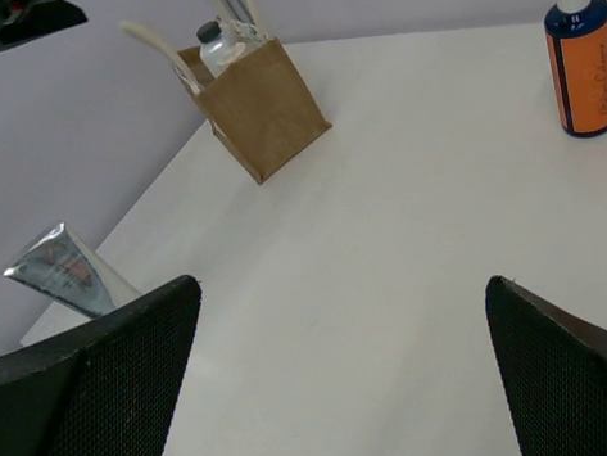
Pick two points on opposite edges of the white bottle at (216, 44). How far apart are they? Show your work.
Physical span ≈ 5.5 cm
Opposite edges: (201, 58), (230, 33)
Apparent span = √((230 − 201)² + (58 − 33)²) = 38 px
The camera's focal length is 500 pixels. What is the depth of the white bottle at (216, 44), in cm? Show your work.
Distance from the camera = focal length × physical span / apparent span = 500 × 5.5 / 38 = 72.4 cm
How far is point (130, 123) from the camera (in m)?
0.853
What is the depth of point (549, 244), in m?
0.464
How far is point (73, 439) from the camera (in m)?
0.085
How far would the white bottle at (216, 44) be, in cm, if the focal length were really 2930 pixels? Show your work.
Distance from the camera = focal length × physical span / apparent span = 2930 × 5.5 / 38 = 424.1 cm
